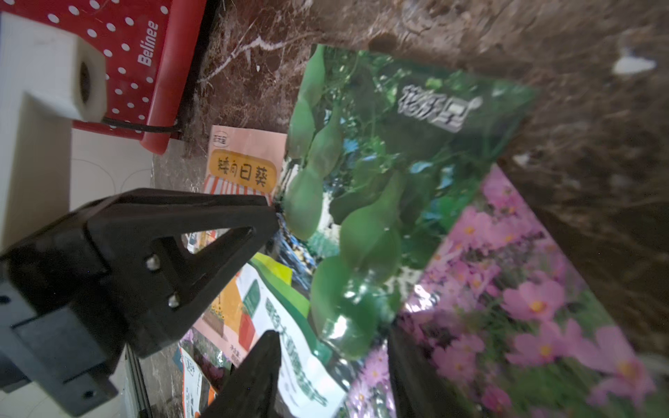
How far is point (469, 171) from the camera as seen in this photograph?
8.6 centimetres

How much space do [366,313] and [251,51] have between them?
8.41 inches

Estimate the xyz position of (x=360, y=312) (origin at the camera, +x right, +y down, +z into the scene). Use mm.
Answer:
(12, 45, 107)

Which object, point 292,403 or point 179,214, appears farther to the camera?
point 292,403

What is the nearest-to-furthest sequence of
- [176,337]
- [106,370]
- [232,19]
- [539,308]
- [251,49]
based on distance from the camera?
[539,308]
[106,370]
[176,337]
[251,49]
[232,19]

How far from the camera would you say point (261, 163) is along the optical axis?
17.9 centimetres

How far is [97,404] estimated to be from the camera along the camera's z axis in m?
0.096

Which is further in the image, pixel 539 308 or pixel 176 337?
pixel 176 337

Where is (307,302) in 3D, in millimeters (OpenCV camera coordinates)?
(-14, 50, 131)

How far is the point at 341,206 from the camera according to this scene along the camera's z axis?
120mm

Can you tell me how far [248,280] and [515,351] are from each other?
0.157 metres

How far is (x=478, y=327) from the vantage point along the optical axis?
80 millimetres

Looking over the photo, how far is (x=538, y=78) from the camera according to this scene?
0.076m

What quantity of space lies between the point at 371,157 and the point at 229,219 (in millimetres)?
82

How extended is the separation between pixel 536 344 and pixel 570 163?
2.04 inches

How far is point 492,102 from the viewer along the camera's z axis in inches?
3.29

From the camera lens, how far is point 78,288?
0.093 m

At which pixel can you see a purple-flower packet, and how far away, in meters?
[525, 289], 0.073 meters
